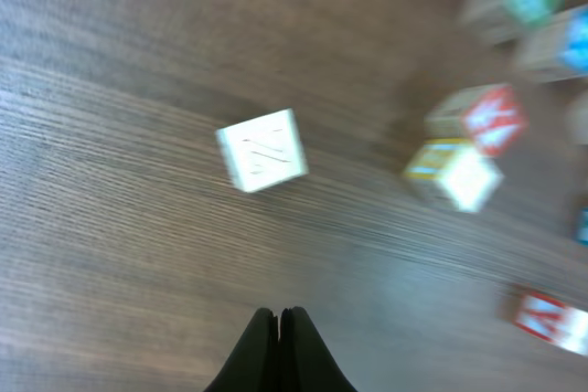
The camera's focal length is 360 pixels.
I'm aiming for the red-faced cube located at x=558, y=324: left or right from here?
The red-faced cube located at x=558, y=324 is positioned to the gripper's right.
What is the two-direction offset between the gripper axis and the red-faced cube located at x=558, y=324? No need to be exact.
The alignment correction needed for the red-faced cube located at x=558, y=324 in the gripper frame is 19 cm right and 12 cm down.
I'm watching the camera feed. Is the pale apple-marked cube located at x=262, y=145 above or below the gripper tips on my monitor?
In the camera image, the pale apple-marked cube located at x=262, y=145 is above the gripper tips.
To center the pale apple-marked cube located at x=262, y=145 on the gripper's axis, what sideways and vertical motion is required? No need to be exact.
To center the pale apple-marked cube located at x=262, y=145 on the tool axis, the gripper moves 1 cm left and 2 cm up.
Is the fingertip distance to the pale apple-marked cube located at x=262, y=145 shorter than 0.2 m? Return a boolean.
True
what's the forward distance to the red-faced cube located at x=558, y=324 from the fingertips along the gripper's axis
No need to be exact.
Only counting the approach direction, the red-faced cube located at x=558, y=324 is forward of the fingertip plane by 12 cm.
